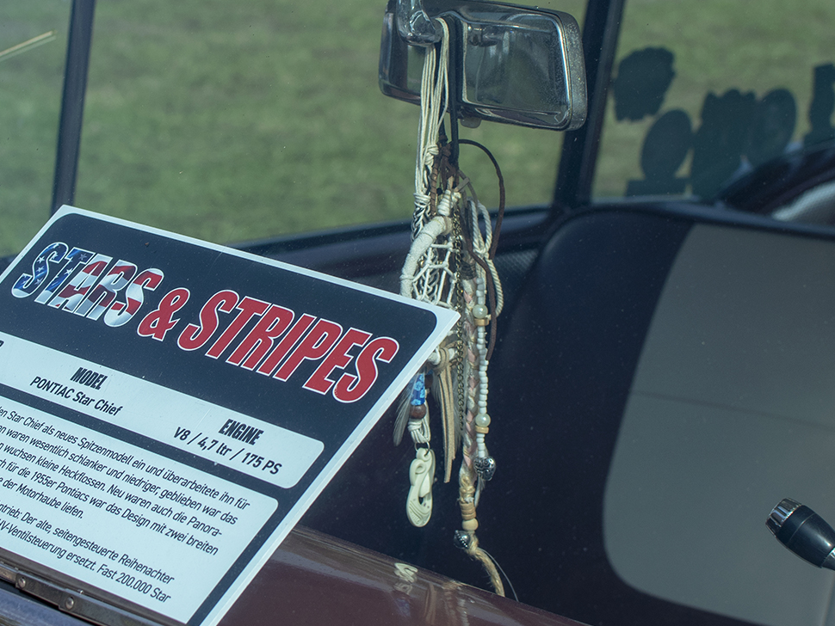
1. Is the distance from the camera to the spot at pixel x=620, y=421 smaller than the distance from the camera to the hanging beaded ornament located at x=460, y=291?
No
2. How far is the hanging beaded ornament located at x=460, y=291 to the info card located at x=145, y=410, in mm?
261mm
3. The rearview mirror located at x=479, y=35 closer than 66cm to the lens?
No
